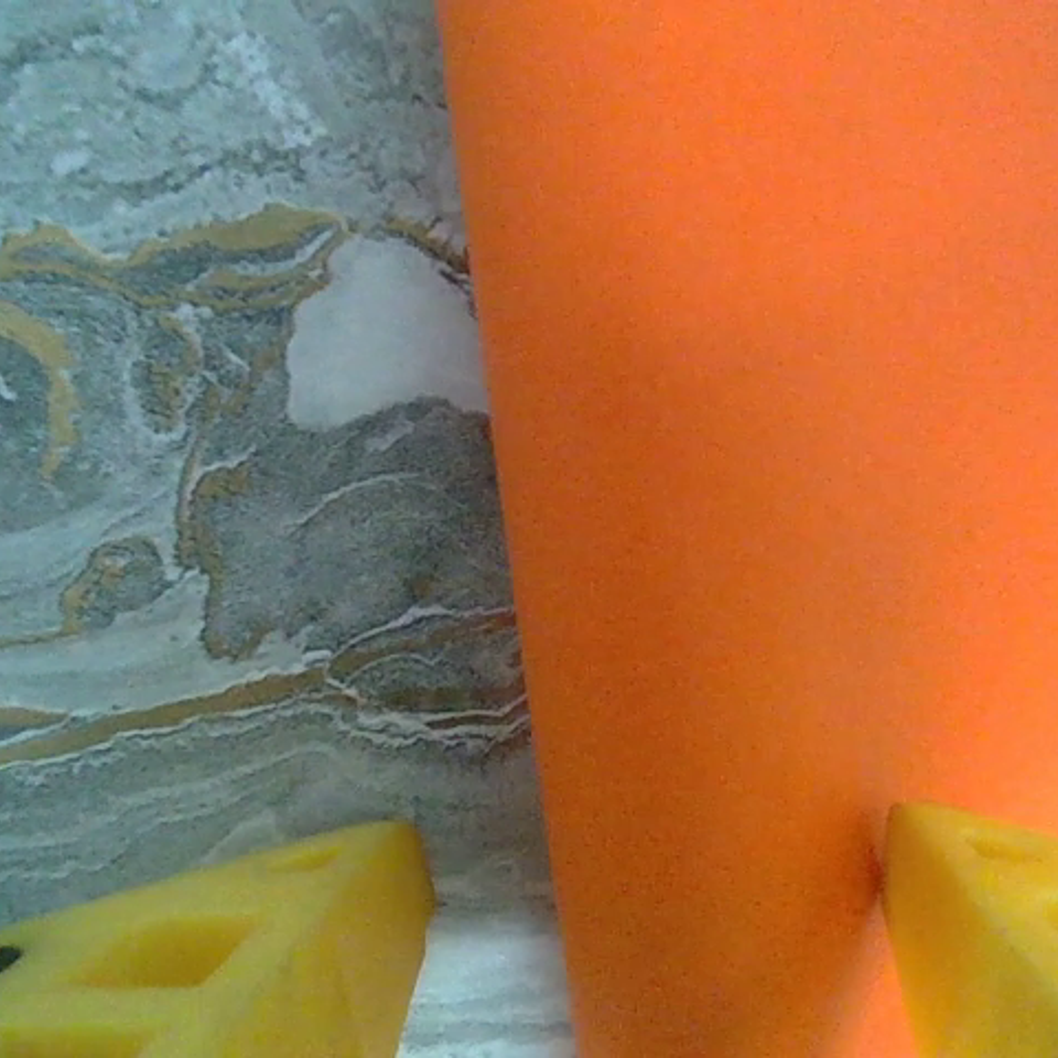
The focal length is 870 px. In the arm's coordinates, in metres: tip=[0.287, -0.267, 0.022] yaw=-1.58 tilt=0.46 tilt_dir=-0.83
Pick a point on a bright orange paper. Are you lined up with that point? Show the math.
Bright orange paper: at (818, 263)
Where the gripper would land: (642, 855)
Offset right in the image ≈ 0.015 m
Offset up in the image ≈ 0.061 m
Image right, in the arm's axes = (cos(yaw), sin(yaw)) = (cos(-1.58), sin(-1.58)) = (-0.009, -1.000)
Image up, in the arm's axes = (-sin(yaw), cos(yaw)) = (1.000, -0.009)
Move = offset right * image right + offset up * image up = 0.015 * (-0.009, -1.000) + 0.061 * (1.000, -0.009) = (0.061, -0.016) m
New position = tip + move = (0.287, -0.267) + (0.061, -0.016) = (0.348, -0.283) m
Length of the move = sqrt(0.061^2 + (-0.016)^2) = 0.063 m
Lined up (within 0.02 m)? 0.063 >= 0.02, so no
